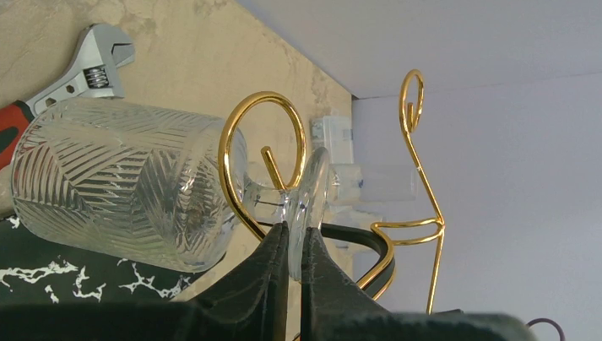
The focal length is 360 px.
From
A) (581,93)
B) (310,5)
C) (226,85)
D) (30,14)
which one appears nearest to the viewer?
(30,14)

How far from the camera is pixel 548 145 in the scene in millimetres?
831

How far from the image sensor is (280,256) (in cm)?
10.7

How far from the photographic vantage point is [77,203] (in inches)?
5.17

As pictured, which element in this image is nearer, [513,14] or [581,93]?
[513,14]

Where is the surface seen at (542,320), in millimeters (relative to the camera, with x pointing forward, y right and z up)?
(793, 551, -341)

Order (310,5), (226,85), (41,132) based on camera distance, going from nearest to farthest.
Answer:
(41,132)
(226,85)
(310,5)

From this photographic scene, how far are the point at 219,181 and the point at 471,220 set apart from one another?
0.889 meters

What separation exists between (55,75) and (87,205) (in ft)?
0.799

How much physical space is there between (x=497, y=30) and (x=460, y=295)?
0.622 metres

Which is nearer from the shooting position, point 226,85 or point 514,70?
point 226,85

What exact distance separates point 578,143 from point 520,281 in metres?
0.348

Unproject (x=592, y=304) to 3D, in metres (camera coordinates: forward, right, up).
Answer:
(0.765, 0.646, -0.297)

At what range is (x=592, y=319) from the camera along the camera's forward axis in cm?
76.3

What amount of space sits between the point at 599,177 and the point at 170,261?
96.7cm

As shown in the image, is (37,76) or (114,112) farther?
(37,76)

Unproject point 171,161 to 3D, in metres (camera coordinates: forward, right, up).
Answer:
(0.131, -0.046, 0.003)

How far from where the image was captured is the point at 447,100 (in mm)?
943

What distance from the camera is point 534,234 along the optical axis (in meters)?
0.828

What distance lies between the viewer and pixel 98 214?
131 millimetres

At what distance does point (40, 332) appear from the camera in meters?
0.033

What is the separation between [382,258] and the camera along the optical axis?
0.246m

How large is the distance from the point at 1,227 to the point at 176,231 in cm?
21.0
